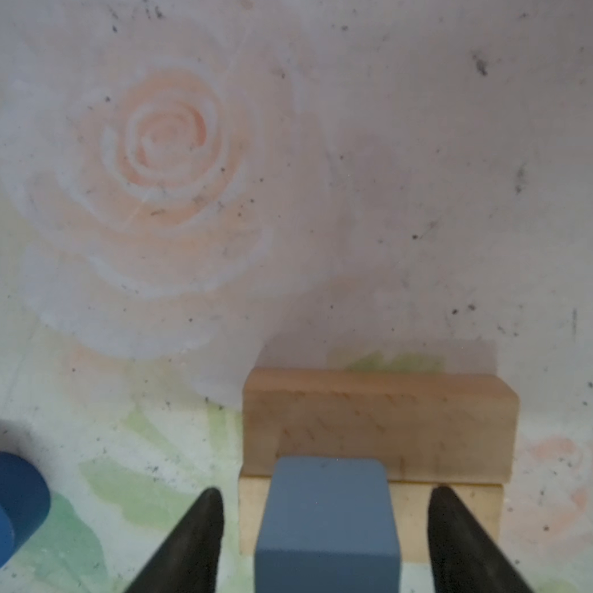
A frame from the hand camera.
the light blue wooden cube at (326, 525) distance from viewpoint (centimetres): 8
